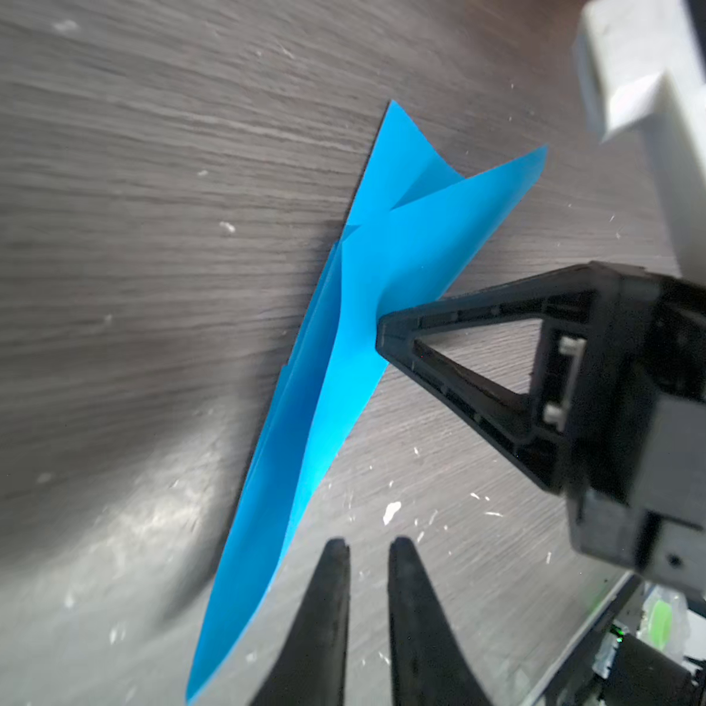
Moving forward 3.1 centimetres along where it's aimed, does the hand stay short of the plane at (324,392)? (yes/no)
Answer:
yes
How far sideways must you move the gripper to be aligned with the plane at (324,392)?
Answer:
left 1.3 centimetres
